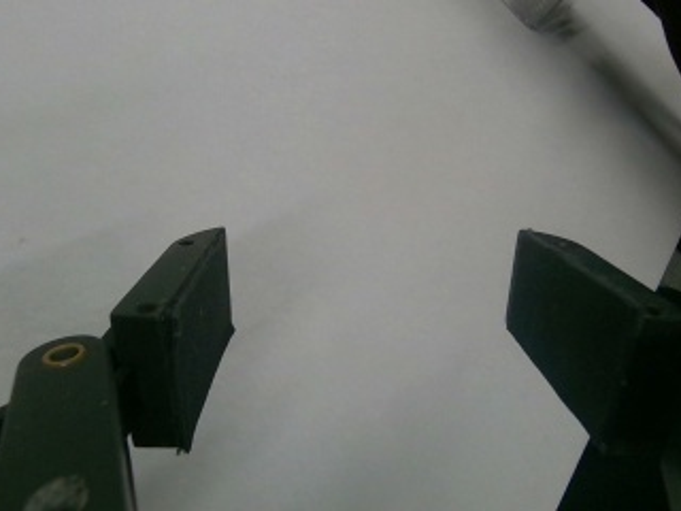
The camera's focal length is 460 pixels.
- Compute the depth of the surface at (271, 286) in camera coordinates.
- approximately 164 mm
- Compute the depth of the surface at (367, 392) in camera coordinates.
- approximately 162 mm
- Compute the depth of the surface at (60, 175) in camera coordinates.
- approximately 147 mm
